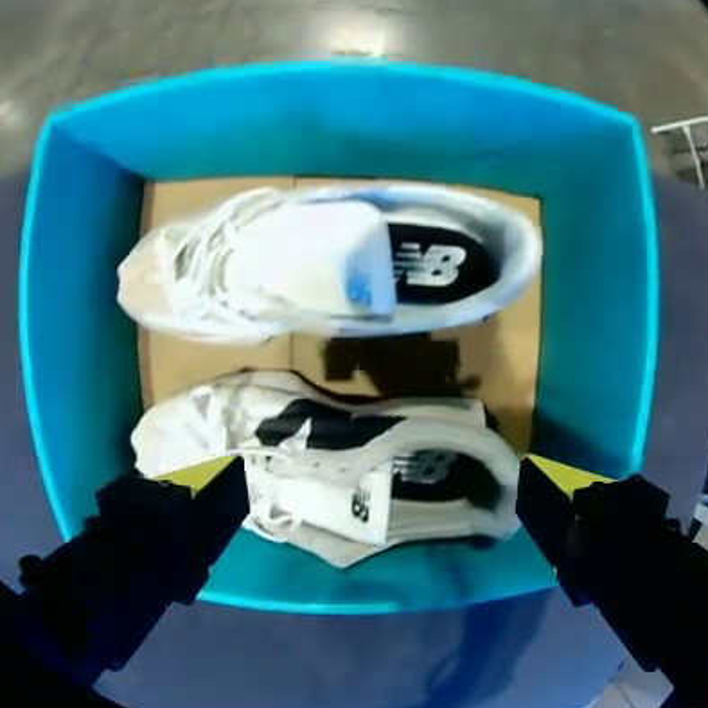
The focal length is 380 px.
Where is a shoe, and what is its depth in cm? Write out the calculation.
Position in the image: (241, 277)
Edge pixels: (326, 188), (332, 335)
Size in pixels = sqrt((332 - 326)^2 + (335 - 188)^2) = 147 px
Actual size: about 7.9 cm
Depth = focal length * actual size / size in pixels = 380 * 7.9 / 147 = 20.4 cm
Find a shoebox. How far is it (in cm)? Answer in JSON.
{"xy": [561, 365], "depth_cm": 27.8}
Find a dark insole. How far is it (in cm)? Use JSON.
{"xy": [444, 266], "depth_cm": 25.7}
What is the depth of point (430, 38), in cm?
106.7
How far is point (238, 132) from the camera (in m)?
0.21
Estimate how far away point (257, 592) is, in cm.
17.6
